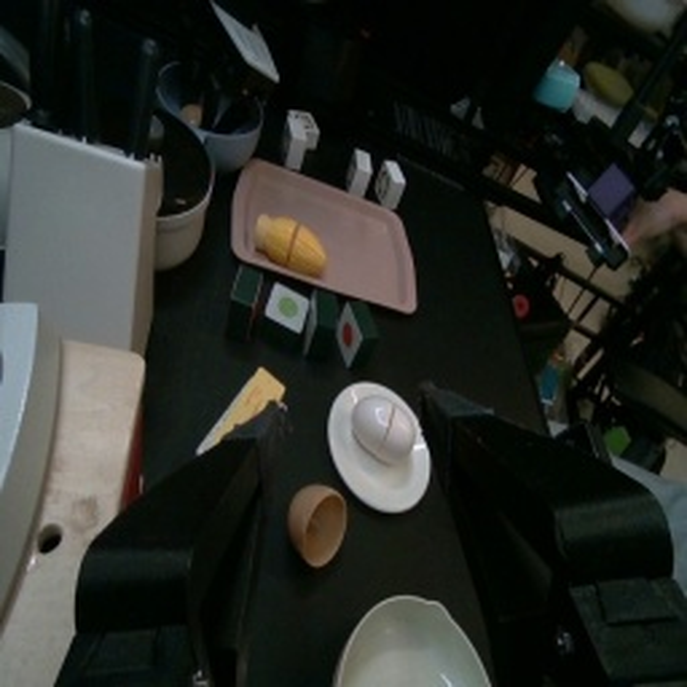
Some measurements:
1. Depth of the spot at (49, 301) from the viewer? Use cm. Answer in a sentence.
It's roughly 28.8 centimeters from the lens.
